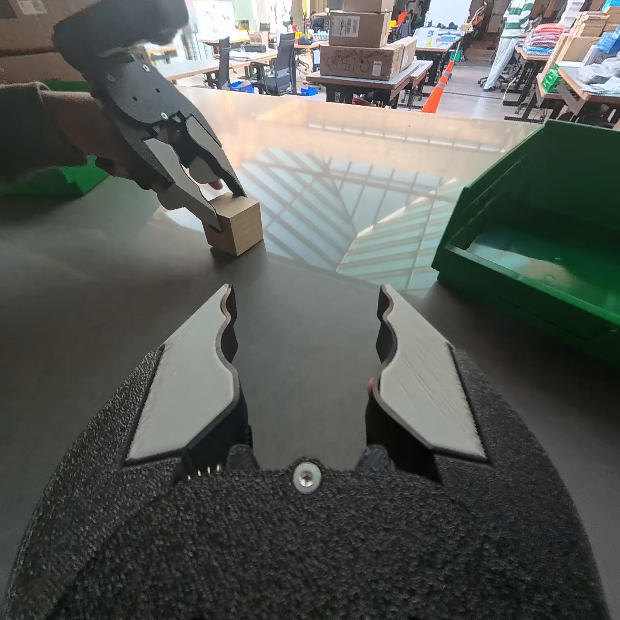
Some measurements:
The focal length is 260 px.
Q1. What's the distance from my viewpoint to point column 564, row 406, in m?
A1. 0.202 meters or so.

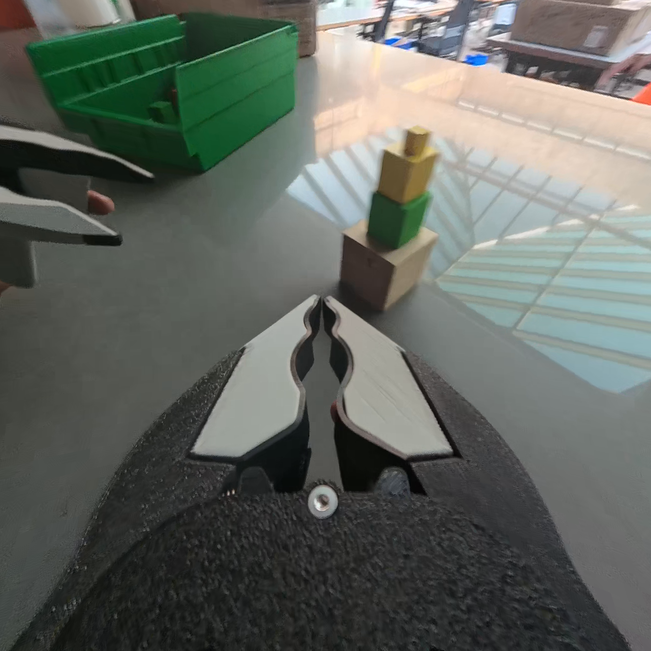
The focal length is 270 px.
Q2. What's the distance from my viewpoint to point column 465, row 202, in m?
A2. 0.318 meters or so.

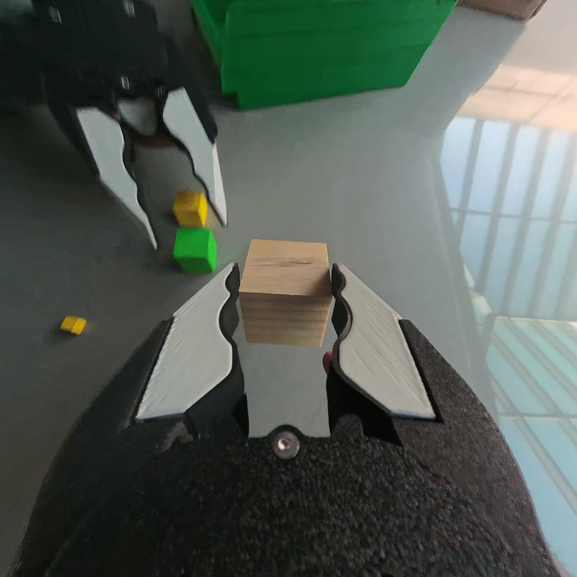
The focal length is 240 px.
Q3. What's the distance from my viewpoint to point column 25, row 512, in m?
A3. 0.165 meters or so.

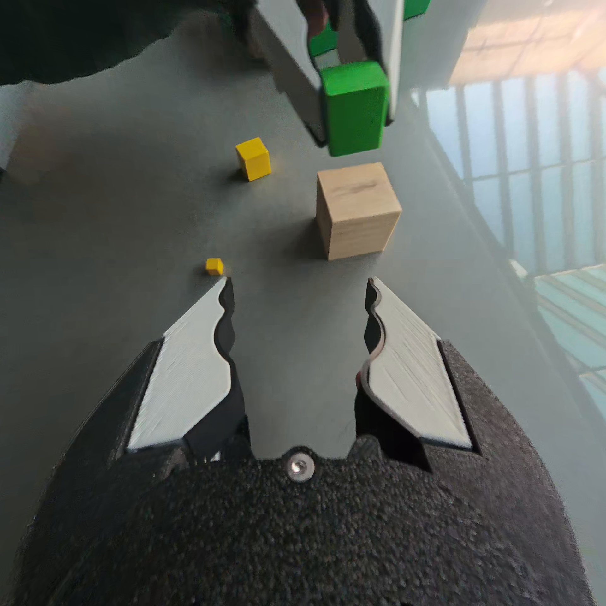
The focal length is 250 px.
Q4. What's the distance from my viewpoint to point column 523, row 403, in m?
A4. 0.175 meters or so.

